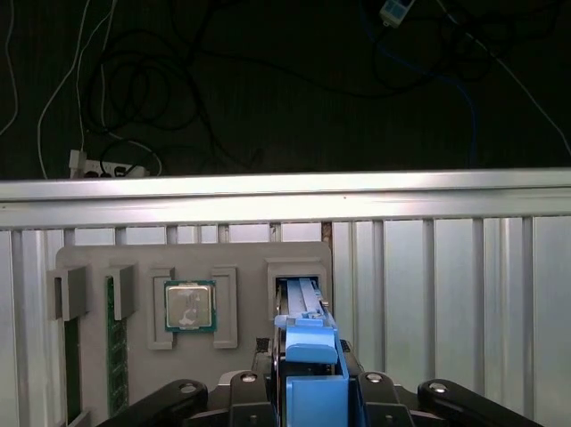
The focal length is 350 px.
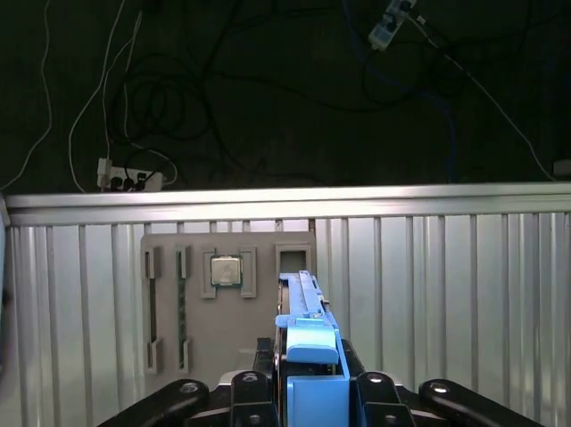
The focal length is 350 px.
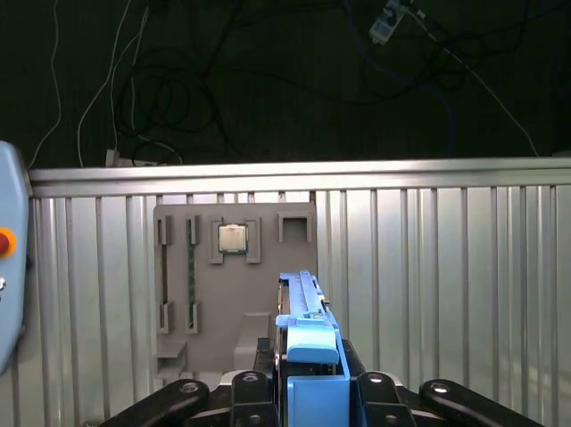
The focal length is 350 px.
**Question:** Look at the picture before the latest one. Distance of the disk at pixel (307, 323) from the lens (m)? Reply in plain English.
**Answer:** About 0.138 m from the camera.

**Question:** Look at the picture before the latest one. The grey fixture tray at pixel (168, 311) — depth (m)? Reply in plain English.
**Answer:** It's 0.418 m away.

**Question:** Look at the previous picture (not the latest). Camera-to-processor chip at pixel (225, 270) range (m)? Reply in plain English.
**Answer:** About 0.408 m from the camera.

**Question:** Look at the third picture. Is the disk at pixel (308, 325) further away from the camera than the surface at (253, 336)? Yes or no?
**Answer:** no

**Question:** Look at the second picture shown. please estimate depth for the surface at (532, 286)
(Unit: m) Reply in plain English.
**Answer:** Depth: 0.436 m.

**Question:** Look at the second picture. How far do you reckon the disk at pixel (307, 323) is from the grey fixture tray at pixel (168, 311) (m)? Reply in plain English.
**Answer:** It's about 0.324 m.

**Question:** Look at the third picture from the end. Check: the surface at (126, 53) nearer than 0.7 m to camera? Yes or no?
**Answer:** no

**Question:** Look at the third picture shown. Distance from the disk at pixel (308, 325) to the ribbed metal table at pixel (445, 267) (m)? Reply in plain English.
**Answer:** roughly 0.384 m

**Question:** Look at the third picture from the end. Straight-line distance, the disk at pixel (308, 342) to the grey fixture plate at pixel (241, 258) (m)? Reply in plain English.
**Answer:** The distance is about 0.144 m.

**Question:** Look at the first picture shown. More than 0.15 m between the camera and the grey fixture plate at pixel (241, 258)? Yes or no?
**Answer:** yes

